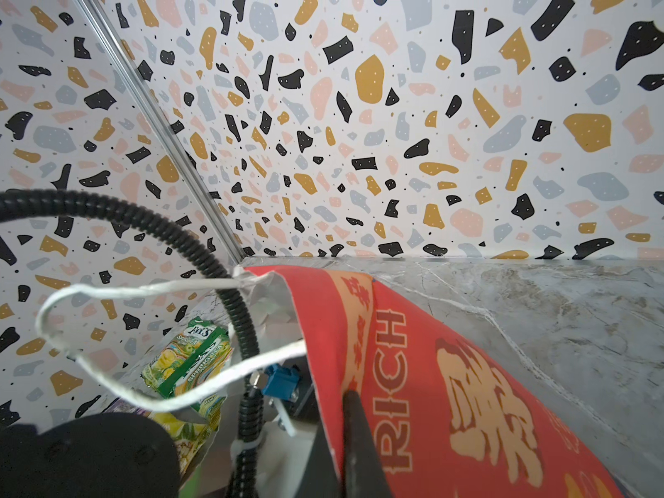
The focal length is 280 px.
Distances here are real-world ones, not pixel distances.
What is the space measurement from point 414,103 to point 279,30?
0.27m

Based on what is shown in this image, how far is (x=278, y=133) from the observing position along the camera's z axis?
611 millimetres

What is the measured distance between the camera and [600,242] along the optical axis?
0.42m

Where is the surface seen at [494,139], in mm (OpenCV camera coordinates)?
(255, -161, 423)

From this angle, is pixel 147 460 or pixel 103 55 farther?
pixel 103 55

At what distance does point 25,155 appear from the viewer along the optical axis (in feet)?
1.89

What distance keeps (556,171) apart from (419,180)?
207 mm

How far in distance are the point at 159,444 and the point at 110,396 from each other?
65.6 cm

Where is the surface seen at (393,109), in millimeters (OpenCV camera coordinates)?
(106, -225, 472)

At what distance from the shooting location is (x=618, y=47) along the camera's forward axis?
1.021ft

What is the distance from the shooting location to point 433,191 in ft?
1.70

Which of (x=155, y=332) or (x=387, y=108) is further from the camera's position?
(x=155, y=332)

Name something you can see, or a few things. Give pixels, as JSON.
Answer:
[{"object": "cord handle", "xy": [145, 293]}]

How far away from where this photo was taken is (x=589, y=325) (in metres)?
0.34

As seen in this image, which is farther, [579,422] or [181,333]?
[181,333]

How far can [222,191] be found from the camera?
2.656 feet

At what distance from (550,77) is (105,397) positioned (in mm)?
938

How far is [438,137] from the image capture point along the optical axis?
0.46 meters
